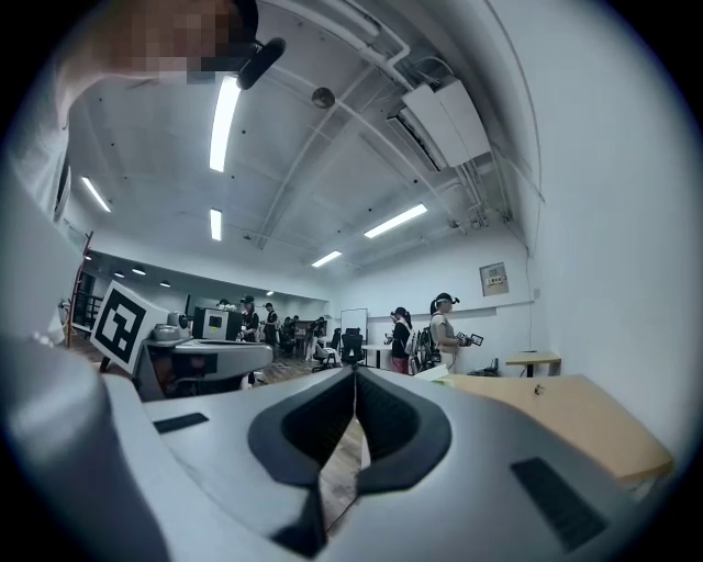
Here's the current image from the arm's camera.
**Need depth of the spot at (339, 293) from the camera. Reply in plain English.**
Roughly 19.8 ft from the viewpoint.

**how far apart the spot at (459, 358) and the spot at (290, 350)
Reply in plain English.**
17.0 ft

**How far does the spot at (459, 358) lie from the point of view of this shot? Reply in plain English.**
About 9.0 ft from the camera.

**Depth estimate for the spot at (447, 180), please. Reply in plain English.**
I'd say 7.0 ft.

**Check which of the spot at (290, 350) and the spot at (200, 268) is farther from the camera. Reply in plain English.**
The spot at (290, 350) is farther.

